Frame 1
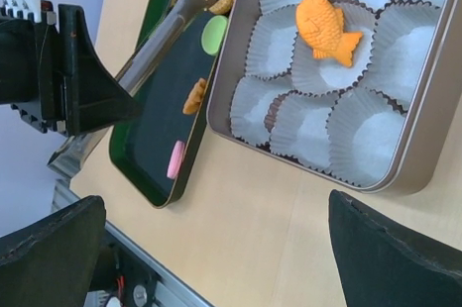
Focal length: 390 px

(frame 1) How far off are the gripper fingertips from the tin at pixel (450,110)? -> 186 mm
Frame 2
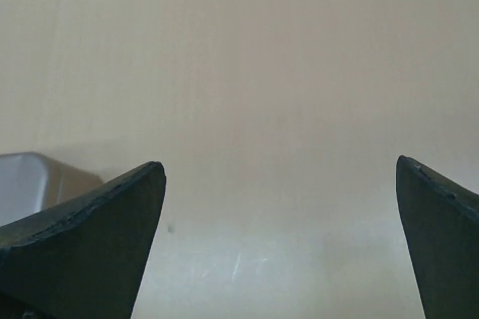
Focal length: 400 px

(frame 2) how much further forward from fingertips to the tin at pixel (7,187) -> 61 mm
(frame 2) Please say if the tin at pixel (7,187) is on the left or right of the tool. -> Left
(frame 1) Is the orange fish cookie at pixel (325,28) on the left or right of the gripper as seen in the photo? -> Right
